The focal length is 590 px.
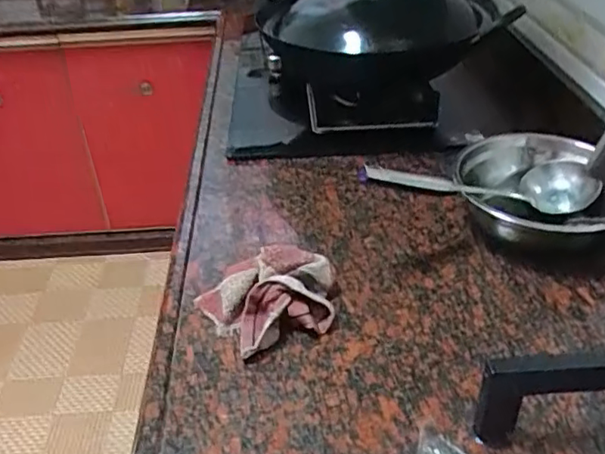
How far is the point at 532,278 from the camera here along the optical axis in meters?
0.685

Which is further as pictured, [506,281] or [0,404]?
[0,404]

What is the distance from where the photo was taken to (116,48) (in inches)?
63.32

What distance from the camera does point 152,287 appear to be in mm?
1965

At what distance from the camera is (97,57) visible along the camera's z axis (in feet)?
5.791

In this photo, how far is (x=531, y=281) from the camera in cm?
68.2

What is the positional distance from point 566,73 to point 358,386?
31.07 inches

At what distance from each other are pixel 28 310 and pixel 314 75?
4.319 feet

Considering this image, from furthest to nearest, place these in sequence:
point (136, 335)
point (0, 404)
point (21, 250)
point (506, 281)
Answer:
point (21, 250)
point (136, 335)
point (0, 404)
point (506, 281)

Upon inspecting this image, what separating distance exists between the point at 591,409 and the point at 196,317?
15.57 inches

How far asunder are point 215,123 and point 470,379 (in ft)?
2.103

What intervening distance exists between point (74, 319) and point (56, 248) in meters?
0.294

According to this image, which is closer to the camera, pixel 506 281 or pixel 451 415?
pixel 451 415

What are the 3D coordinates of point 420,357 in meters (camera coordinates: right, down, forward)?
(0.117, 0.130, 0.590)

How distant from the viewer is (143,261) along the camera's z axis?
203.0cm

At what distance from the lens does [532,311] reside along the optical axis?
63.9 centimetres

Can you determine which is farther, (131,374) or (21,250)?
(21,250)

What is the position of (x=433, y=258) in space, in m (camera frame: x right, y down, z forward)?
(0.157, 0.038, 0.710)

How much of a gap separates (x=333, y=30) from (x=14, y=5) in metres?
1.419

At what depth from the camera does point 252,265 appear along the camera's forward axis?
0.629 metres

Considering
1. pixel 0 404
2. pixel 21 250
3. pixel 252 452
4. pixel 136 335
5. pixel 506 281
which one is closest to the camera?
pixel 252 452

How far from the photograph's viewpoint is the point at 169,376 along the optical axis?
0.574 m

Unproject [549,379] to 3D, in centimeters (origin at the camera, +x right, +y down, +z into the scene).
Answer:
(19.6, 12.1, 47.3)
